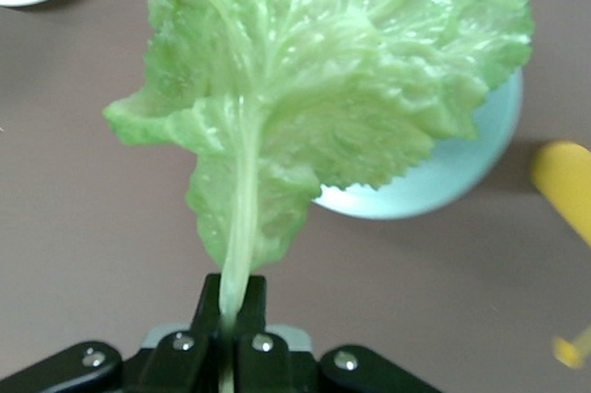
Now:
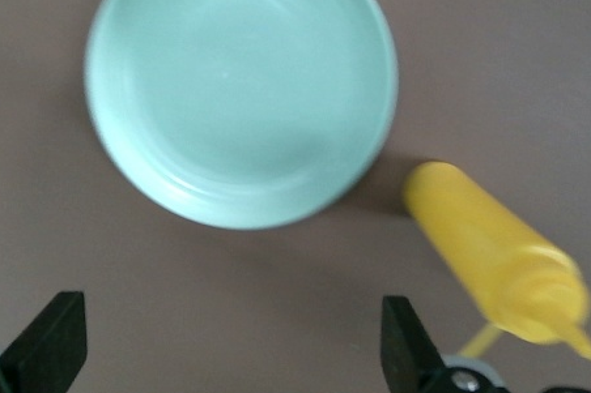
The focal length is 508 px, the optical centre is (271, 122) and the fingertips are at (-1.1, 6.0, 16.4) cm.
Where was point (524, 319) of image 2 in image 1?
out of view
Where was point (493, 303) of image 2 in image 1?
out of view
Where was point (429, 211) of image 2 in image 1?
[561, 190]
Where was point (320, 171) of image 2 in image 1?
[454, 165]
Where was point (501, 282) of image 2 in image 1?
out of view
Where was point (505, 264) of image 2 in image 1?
out of view
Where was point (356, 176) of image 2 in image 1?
[488, 166]
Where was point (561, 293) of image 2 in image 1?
out of view
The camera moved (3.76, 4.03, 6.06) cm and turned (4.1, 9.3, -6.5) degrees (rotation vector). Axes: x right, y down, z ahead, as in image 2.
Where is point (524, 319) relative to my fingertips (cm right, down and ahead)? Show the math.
Match in image 1: out of view, so can't triangulate
Depth ~ 22.4 cm
Right of the camera ~ 11.3 cm
Down from the camera ~ 8.8 cm
Offset = (right, down, depth) - fingertips = (11.3, 8.8, 22.4) - (-1.1, 6.0, 16.4) = (12.4, 2.8, 6.0) cm
Between the fingers? no
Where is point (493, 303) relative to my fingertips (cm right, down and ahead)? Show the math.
Match in image 1: out of view, so can't triangulate
Depth ~ 23.3 cm
Right of the camera ~ 10.3 cm
Down from the camera ~ 8.4 cm
Offset = (right, down, depth) - fingertips = (10.3, 8.4, 23.3) - (-1.1, 6.0, 16.4) = (11.4, 2.4, 6.9) cm
Between the fingers? no
